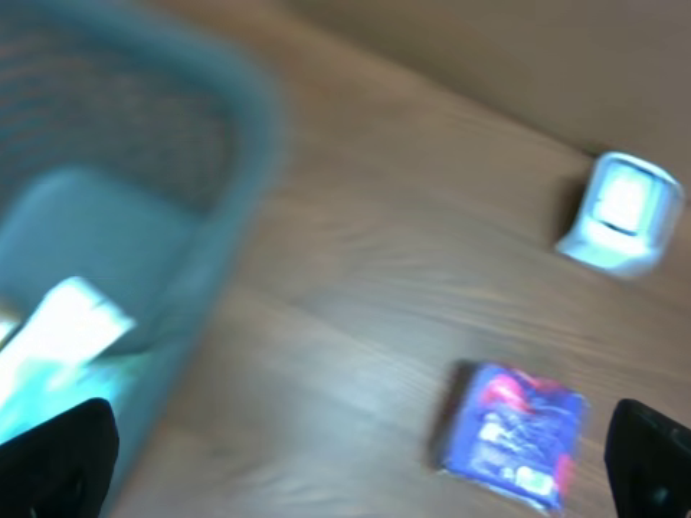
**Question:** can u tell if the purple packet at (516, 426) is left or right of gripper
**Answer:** right

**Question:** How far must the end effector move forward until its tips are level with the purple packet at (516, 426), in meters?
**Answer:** 0.287 m

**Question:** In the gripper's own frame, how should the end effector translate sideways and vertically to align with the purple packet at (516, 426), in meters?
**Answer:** 0.169 m right / 0.295 m down

